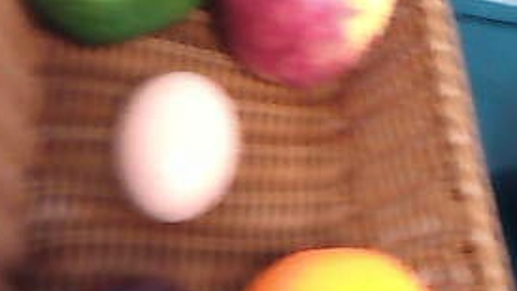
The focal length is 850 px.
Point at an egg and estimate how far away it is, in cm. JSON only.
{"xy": [178, 123], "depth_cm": 30.9}
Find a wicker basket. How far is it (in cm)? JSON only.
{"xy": [370, 161], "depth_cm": 37.2}
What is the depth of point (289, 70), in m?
0.36
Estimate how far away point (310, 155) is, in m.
0.38
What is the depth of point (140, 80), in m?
0.36
